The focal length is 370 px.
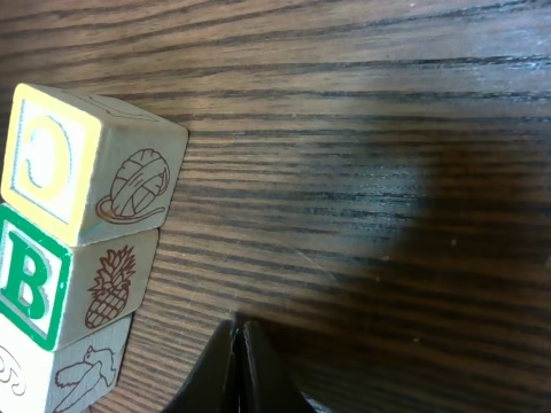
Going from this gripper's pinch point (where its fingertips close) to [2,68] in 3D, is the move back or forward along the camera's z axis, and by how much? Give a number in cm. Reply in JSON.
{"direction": "forward", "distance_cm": 3.2}

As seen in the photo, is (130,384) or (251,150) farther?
(130,384)

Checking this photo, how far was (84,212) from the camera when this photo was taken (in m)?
0.076

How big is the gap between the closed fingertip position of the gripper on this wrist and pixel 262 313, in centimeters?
0.9

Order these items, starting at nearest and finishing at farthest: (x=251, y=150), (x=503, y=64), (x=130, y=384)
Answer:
(x=503, y=64) → (x=251, y=150) → (x=130, y=384)

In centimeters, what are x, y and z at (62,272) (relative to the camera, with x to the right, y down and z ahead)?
(-4.8, 1.5, 8.0)

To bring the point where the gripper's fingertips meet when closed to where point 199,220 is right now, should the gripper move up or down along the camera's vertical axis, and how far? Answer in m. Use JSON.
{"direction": "up", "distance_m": 0.031}

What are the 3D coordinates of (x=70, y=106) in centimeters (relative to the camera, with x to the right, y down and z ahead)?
(-4.3, -2.1, 7.4)

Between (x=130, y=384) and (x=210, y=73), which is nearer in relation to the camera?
(x=210, y=73)

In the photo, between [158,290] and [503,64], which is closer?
[503,64]

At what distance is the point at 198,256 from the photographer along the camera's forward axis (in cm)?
10.2

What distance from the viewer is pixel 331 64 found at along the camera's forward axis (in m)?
0.082

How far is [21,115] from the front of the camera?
0.080 metres

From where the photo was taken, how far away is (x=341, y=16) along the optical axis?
0.263ft

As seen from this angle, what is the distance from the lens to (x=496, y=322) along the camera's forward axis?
3.00 inches

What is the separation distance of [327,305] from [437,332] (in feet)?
0.076

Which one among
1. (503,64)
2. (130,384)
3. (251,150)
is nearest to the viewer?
(503,64)

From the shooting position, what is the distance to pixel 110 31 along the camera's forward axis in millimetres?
105

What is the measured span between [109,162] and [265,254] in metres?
0.043

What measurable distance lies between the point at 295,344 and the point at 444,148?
0.056m

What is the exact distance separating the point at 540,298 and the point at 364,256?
0.104ft

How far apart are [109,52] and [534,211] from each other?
11.2 cm

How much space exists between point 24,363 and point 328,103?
0.328ft

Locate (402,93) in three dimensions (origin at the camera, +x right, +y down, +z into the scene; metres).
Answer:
(0.025, -0.023, 0.078)

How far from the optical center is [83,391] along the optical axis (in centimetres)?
10.4

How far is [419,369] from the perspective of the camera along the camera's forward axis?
0.083 meters

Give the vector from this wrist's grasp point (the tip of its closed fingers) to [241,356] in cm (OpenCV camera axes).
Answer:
(0.2, -0.2, -1.3)
